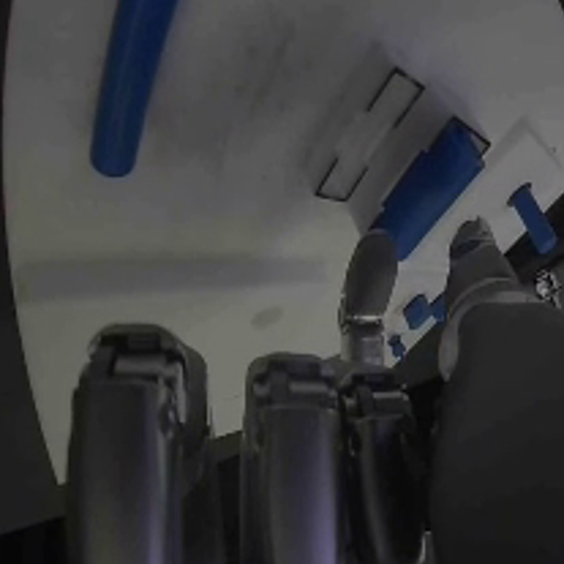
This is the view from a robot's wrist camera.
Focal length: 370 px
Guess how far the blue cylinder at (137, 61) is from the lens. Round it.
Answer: ~9 cm
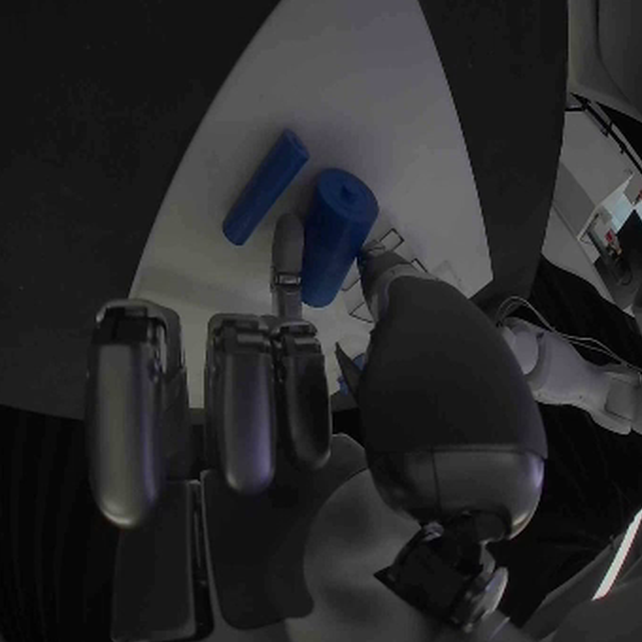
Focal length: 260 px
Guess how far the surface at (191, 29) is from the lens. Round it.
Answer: ~6 cm
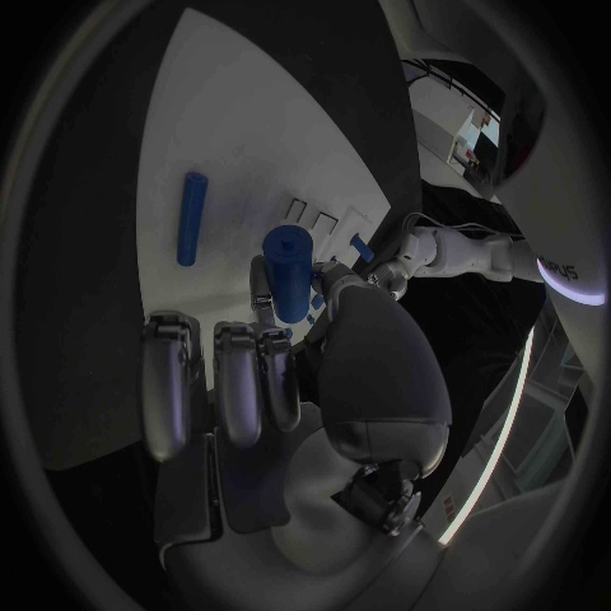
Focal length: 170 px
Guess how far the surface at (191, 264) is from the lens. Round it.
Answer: ~11 cm
